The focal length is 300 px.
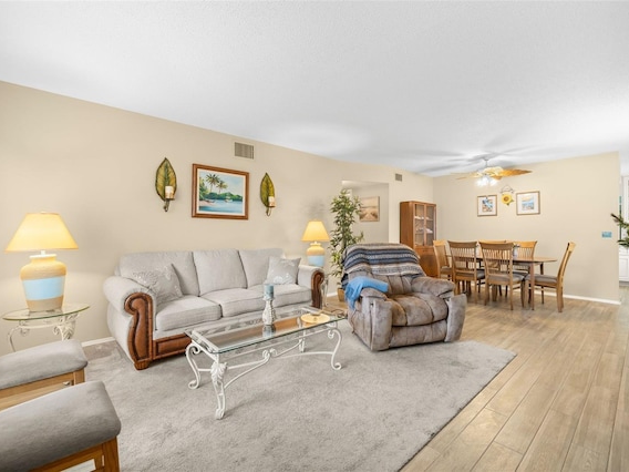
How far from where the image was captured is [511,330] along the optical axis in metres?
3.43

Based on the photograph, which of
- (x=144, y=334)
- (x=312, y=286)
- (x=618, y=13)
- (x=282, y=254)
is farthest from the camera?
(x=282, y=254)

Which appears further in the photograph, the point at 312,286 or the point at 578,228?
the point at 578,228

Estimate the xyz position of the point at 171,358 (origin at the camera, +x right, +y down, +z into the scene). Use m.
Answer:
(-1.32, 1.13, 2.86)

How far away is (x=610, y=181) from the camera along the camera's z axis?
187 inches

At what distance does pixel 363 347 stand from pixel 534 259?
3.23 m

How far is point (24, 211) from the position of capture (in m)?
2.91

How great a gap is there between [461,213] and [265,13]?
6.05 m

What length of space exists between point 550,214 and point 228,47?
6.01 meters

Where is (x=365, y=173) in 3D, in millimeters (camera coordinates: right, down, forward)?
(1014, -1217, 5865)

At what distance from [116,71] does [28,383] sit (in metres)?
2.35

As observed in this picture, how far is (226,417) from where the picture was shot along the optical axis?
193cm

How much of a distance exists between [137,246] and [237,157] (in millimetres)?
1690

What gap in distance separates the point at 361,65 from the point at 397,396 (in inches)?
100

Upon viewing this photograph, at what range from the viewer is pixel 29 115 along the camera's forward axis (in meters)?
2.92

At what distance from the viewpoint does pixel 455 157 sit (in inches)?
206

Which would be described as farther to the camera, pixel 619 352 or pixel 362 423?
pixel 619 352

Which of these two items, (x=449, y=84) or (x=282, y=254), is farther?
(x=282, y=254)

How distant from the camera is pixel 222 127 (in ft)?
12.9

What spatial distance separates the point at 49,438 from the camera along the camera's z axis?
109cm

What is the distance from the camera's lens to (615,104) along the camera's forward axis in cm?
301

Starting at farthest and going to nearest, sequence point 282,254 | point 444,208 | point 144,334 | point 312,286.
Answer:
point 444,208 > point 282,254 > point 312,286 > point 144,334

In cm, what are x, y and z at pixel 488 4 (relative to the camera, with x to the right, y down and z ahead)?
(103, -136, 175)
